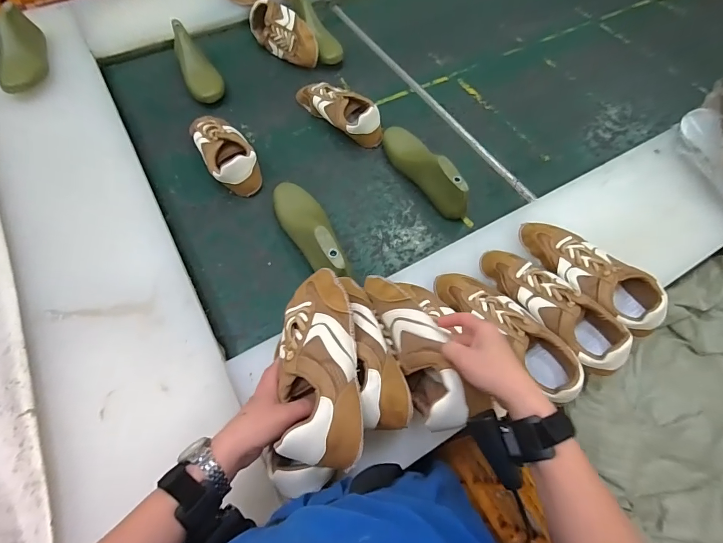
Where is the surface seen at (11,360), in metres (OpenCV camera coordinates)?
(-0.476, 0.121, 0.523)

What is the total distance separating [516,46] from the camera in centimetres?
102.0

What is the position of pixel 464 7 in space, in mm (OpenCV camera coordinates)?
(306, -784, 1118)

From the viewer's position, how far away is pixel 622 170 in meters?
0.75

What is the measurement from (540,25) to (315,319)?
44.18 inches

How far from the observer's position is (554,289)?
21.70 inches

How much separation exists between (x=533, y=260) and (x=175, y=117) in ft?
2.63

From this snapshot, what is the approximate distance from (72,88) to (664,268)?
48.86 inches

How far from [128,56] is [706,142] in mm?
1276

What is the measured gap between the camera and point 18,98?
30.57 inches

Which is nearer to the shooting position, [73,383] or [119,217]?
[73,383]

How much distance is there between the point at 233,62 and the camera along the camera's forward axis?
0.94 meters

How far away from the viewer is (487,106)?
0.91 m

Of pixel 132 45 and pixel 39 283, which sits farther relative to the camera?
pixel 132 45

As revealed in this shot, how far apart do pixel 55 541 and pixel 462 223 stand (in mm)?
735

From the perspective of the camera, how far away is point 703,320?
28.00 inches

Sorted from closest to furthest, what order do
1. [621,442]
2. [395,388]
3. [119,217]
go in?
[395,388]
[621,442]
[119,217]

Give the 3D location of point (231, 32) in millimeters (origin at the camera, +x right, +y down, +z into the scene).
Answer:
(-348, -642, 1008)

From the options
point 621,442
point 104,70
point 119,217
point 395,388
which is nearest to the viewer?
point 395,388

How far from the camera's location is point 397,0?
113.7 cm

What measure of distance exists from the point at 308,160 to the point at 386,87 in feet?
1.00

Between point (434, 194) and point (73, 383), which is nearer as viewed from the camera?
point (73, 383)

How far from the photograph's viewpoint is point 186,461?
0.35m
